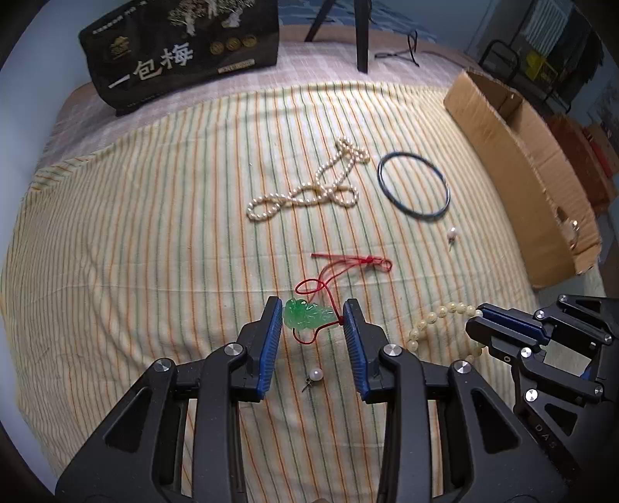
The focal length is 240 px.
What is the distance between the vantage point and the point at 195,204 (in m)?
0.164

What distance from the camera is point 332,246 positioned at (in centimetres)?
16.1

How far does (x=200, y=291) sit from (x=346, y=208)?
11.7cm

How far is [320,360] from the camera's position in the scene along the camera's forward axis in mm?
135

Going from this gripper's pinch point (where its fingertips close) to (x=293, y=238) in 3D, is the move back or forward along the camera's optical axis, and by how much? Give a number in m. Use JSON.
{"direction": "forward", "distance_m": 0.030}

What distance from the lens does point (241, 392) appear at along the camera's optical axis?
6.5 centimetres

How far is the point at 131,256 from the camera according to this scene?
143mm

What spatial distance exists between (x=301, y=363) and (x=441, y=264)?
122 millimetres

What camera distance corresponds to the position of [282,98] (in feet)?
0.696

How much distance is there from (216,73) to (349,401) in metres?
0.356

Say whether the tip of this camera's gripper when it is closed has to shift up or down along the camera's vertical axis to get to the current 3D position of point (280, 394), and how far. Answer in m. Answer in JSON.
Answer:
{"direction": "down", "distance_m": 0.058}

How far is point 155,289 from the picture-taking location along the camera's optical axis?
0.453ft

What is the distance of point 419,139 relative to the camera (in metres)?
0.209

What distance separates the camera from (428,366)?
7.1cm

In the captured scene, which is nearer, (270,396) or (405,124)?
(270,396)

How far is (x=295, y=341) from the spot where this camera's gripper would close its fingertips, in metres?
0.027

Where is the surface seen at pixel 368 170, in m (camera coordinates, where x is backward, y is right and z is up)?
(-0.187, 0.048, 0.061)

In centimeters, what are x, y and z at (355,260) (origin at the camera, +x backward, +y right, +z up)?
(-15.8, 3.1, -1.1)

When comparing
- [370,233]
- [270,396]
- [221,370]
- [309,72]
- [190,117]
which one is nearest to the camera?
[221,370]

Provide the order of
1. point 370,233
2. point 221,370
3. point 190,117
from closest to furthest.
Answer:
point 221,370 → point 370,233 → point 190,117

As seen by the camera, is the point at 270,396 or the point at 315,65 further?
the point at 315,65

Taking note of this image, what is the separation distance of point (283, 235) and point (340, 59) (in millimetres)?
288

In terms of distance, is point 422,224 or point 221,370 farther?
point 422,224

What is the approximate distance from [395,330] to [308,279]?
0.221 feet

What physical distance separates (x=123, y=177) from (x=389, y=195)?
9.29 inches

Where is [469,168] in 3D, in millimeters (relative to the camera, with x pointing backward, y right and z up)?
(-203, 168, 80)

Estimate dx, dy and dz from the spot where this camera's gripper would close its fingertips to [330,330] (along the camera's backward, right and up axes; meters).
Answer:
(-0.011, 0.013, -0.019)
